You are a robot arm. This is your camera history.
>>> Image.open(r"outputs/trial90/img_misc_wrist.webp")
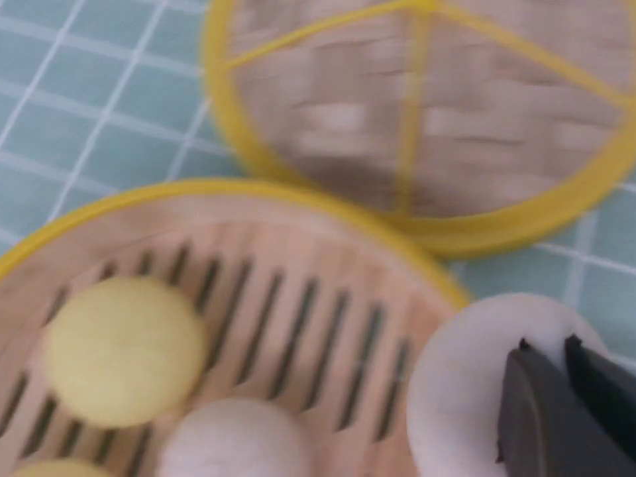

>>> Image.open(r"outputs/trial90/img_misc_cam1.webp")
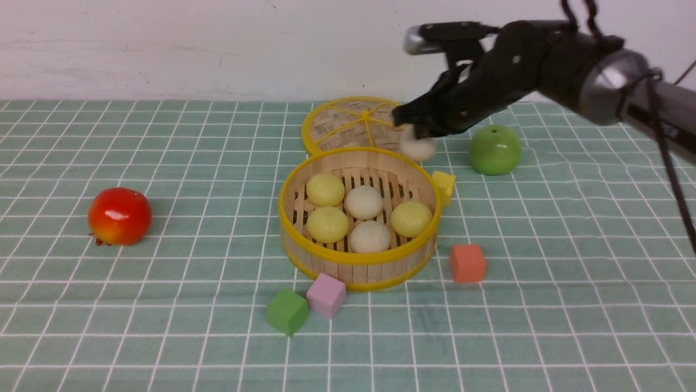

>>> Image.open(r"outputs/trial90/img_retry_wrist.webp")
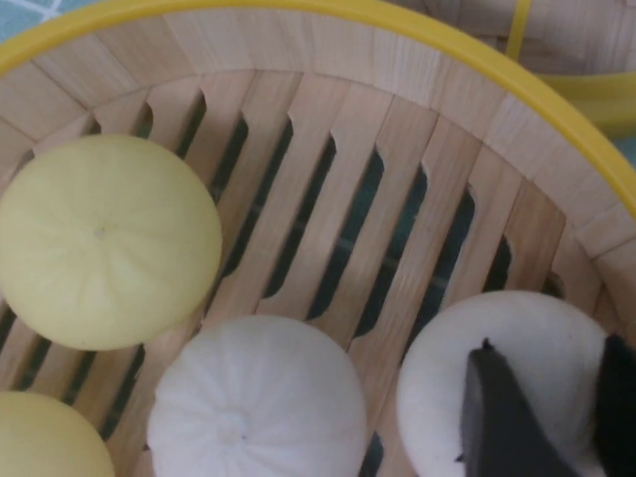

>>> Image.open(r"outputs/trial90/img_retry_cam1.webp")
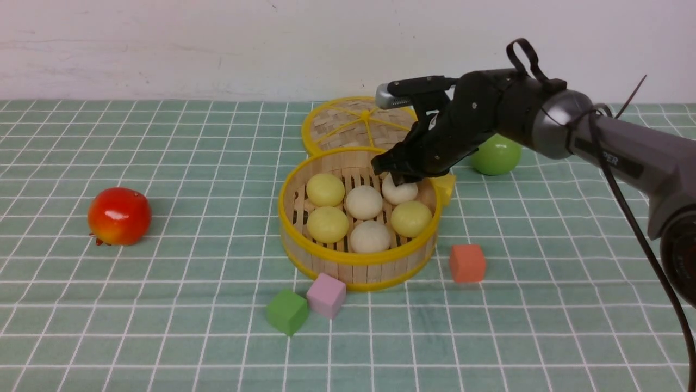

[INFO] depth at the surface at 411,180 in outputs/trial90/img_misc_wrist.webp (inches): 10.3
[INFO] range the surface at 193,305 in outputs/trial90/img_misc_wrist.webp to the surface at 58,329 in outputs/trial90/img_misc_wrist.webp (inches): 2.1
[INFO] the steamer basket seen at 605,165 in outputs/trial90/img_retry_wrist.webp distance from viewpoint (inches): 5.5
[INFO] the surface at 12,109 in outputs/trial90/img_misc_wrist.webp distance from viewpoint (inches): 14.4
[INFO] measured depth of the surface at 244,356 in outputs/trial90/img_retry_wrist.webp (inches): 5.4
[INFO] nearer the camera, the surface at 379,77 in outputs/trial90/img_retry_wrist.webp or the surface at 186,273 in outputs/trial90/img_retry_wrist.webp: surface at 186,273 in outputs/trial90/img_retry_wrist.webp
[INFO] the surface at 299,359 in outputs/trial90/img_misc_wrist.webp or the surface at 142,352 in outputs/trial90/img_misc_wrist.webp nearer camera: surface at 142,352 in outputs/trial90/img_misc_wrist.webp
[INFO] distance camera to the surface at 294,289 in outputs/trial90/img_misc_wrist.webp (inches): 9.8
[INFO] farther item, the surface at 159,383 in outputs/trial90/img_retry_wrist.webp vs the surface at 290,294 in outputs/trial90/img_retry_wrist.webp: surface at 290,294 in outputs/trial90/img_retry_wrist.webp
